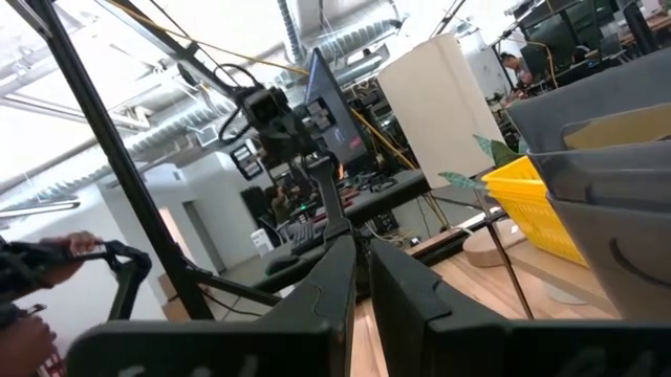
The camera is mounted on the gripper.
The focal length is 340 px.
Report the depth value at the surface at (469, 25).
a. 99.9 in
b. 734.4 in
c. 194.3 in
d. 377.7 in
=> c. 194.3 in
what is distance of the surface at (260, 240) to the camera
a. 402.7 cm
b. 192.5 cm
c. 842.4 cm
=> a. 402.7 cm
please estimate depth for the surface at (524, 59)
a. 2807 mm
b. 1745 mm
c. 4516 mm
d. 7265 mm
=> c. 4516 mm
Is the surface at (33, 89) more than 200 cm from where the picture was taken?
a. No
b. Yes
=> b. Yes
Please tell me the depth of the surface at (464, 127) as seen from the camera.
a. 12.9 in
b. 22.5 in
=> b. 22.5 in
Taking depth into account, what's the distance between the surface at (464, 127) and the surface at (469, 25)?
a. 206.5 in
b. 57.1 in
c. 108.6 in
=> a. 206.5 in
